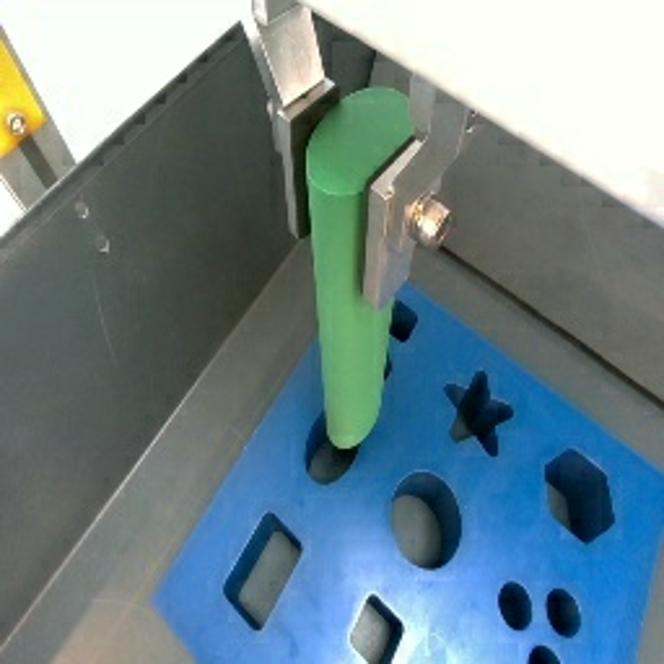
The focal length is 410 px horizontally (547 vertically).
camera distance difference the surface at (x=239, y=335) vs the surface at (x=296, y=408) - 7.9 centimetres.
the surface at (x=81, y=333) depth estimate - 25.0 centimetres.
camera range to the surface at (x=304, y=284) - 37.2 centimetres.
